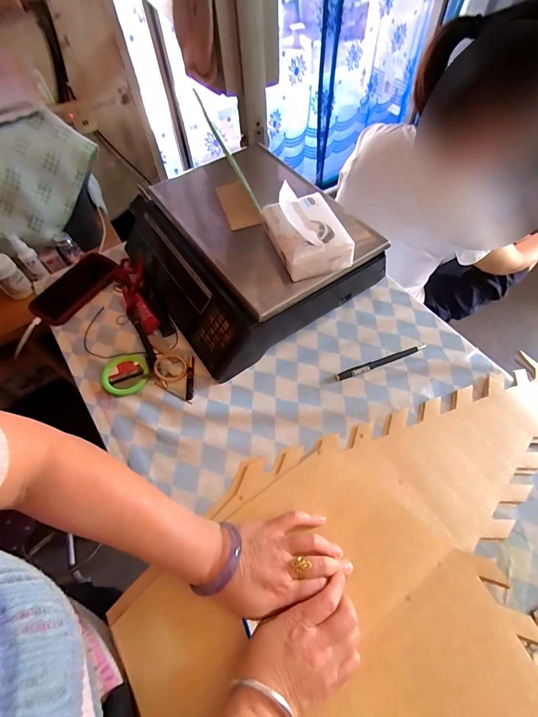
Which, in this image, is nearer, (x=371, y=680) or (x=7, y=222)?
(x=371, y=680)

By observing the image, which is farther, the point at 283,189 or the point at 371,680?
the point at 283,189

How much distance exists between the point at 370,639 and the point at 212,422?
296 mm

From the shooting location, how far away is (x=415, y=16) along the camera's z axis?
5.385 feet

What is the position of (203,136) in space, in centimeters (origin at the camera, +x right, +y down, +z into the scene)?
(-30.3, -103.3, 161.8)

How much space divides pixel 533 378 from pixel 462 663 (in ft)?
1.261

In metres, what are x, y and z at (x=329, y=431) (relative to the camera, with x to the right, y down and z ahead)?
(0.081, 0.099, 0.471)

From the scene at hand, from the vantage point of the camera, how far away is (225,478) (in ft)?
1.456

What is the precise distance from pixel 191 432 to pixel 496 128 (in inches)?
44.34

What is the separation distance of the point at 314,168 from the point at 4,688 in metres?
2.302

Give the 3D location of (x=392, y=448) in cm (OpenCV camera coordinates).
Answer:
(16.3, 12.0, 45.9)

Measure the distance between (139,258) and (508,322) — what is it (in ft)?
5.498

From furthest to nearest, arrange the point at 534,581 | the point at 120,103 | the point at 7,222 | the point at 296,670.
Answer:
the point at 120,103 → the point at 7,222 → the point at 534,581 → the point at 296,670

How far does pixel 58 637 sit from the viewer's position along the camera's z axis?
18.0 centimetres

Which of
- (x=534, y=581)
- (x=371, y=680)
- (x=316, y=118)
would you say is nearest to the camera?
(x=371, y=680)

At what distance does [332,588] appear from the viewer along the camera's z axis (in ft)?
1.124

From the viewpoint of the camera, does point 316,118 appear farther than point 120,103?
Yes

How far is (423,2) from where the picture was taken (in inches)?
62.65

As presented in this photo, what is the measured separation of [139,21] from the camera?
4.056 feet

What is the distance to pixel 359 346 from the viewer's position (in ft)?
1.780

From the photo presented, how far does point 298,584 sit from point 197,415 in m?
0.239

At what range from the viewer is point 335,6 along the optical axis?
4.635 feet

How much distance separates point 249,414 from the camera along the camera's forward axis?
487 millimetres
